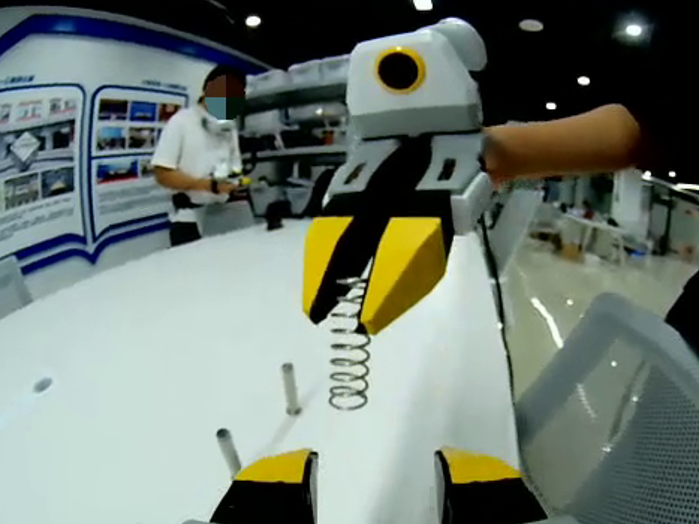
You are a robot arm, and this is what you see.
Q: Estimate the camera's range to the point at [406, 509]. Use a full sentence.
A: The z-distance from the camera to the point at [406, 509] is 18.2 centimetres.
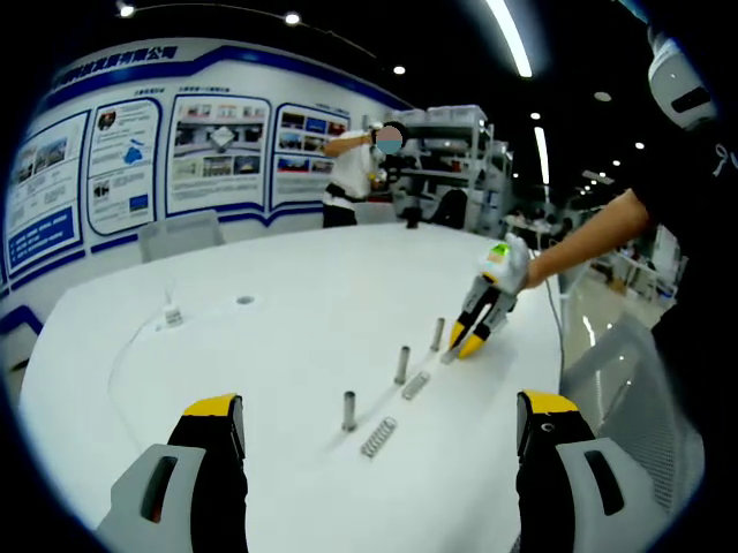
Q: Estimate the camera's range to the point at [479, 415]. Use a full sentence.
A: The z-distance from the camera to the point at [479, 415] is 25.7 centimetres.
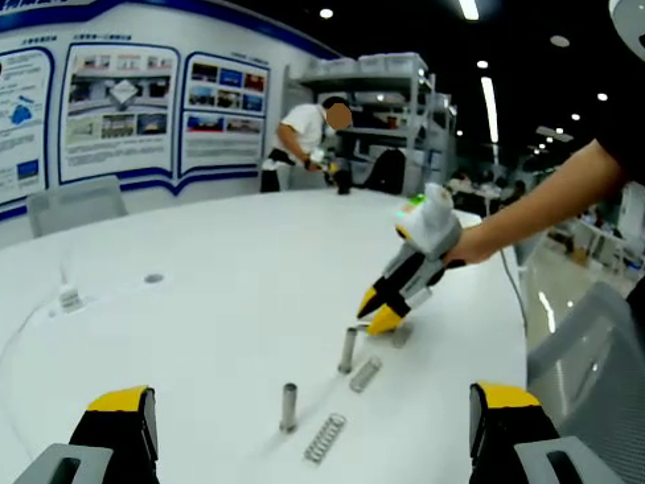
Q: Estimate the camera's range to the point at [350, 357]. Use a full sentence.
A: The z-distance from the camera to the point at [350, 357] is 28.8 centimetres.
